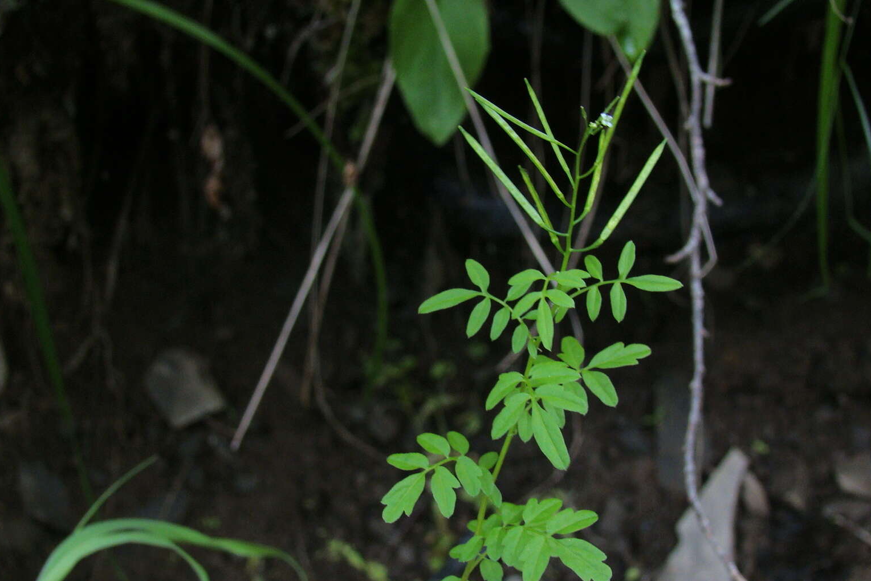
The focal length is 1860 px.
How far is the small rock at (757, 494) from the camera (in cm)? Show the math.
Edge pixels: (748, 471), (759, 517)
Physical span ≈ 2.2 cm
Span in the image = sqrt((759 - 748)^2 + (517 - 471)^2) = 47 px
Depth = focal length * physical span / span in the image = 1860 * 2.2 / 47 = 87.1 cm
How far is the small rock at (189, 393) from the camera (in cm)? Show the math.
Edge pixels: (162, 352), (199, 421)
Physical span ≈ 4.1 cm
Span in the image = sqrt((199 - 162)^2 + (421 - 352)^2) = 78 px
Depth = focal length * physical span / span in the image = 1860 * 4.1 / 78 = 97.8 cm
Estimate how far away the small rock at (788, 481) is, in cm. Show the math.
Edge pixels: (795, 457), (795, 509)
Physical span ≈ 2.4 cm
Span in the image = 509 - 457 = 52 px
Depth = focal length * physical span / span in the image = 1860 * 2.4 / 52 = 85.8 cm
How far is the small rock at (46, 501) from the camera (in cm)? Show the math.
Edge pixels: (37, 462), (59, 531)
Physical span ≈ 3.4 cm
Span in the image = sqrt((59 - 37)^2 + (531 - 462)^2) = 72 px
Depth = focal length * physical span / span in the image = 1860 * 3.4 / 72 = 87.8 cm
